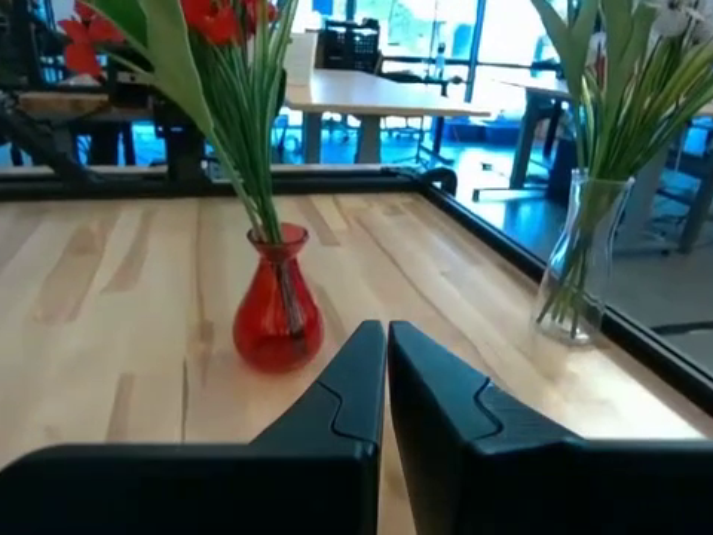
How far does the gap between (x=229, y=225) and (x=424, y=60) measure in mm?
4087

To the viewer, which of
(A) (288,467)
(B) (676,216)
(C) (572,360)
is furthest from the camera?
(B) (676,216)

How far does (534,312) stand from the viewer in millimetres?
440

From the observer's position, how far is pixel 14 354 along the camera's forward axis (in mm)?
352

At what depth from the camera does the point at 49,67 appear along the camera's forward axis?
160.3cm

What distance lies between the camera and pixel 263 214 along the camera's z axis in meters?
0.32

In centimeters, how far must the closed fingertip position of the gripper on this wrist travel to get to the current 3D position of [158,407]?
26.0

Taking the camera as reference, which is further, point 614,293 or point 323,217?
point 614,293

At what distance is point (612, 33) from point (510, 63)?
466.6cm

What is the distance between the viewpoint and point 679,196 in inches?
113.09

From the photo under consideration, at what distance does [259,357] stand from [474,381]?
287mm

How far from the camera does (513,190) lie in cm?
370.5

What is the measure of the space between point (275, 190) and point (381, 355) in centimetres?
67.3

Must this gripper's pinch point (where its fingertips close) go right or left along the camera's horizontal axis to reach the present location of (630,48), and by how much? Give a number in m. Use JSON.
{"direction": "right", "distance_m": 0.173}

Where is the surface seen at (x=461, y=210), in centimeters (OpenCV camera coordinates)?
(14.7, -8.1, 68.2)

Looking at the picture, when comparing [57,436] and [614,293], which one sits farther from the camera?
[614,293]

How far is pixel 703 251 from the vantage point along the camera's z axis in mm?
2892

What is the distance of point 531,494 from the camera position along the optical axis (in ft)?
0.15

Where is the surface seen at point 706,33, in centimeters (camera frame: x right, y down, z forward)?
(22.0, -14.7, 30.3)

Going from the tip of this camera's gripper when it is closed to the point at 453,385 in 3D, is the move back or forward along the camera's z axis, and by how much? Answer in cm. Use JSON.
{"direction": "back", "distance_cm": 3.5}

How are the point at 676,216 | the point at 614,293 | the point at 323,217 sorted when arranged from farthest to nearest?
the point at 676,216 → the point at 614,293 → the point at 323,217

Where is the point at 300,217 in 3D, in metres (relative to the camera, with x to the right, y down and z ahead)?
(-0.076, -0.068, 0.655)

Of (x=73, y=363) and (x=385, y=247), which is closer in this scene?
(x=73, y=363)

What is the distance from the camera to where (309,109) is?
62.76 inches

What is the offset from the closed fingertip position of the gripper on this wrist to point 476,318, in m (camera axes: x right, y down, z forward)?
(0.102, 0.030, 0.341)

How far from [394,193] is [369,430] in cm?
73.8

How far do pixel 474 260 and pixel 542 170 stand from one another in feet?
11.92
